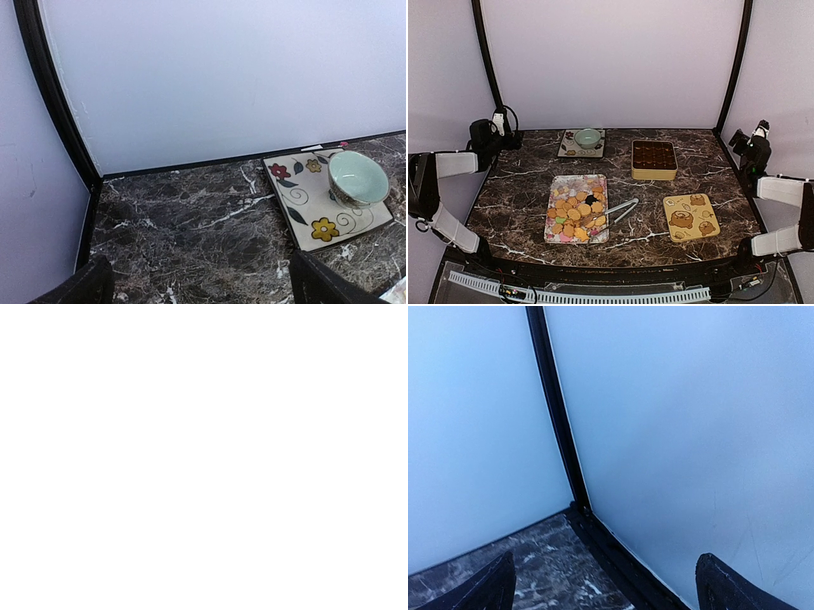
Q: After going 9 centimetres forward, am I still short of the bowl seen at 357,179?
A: Yes
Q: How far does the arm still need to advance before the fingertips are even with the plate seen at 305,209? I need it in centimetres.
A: 19.5
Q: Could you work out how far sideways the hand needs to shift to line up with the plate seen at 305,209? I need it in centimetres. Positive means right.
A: 17.4
